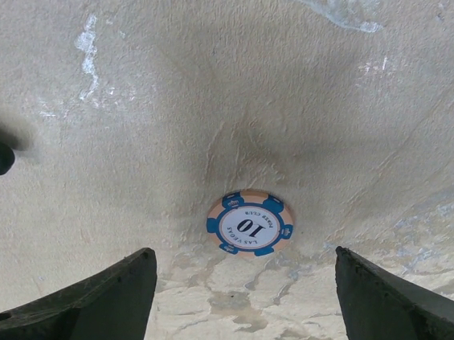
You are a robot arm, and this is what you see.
[request] How far does the hand need to go straight ahead to be even with the chip?
[reply] Around 1.9 cm
